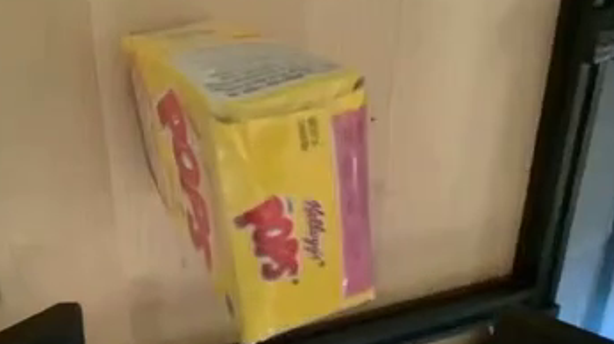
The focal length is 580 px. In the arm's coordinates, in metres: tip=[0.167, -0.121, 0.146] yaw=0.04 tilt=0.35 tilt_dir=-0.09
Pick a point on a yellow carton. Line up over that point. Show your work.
Yellow carton: pixel (252, 183)
Going straight down, the gripper lands at: (210, 225)
Gap right in the image ≈ 0.006 m
Gap up in the image ≈ 0.016 m
Image right, in the arm's axes = (cos(yaw), sin(yaw)) = (cos(0.04), sin(0.04)) = (0.999, 0.040)
Image up, in the arm's axes = (-sin(yaw), cos(yaw)) = (-0.040, 0.999)
Move = gap right × image right + gap up × image up = 0.006 × (0.999, 0.040) + 0.016 × (-0.040, 0.999) = (0.005, 0.016) m
New position = tip + move = (0.167, -0.121) + (0.005, 0.016) = (0.172, -0.105) m
Distance to move = √(0.005² + 0.016²) = 0.017 m
Already lined up (within 0.02 m)? 0.017 < 0.02, so yes
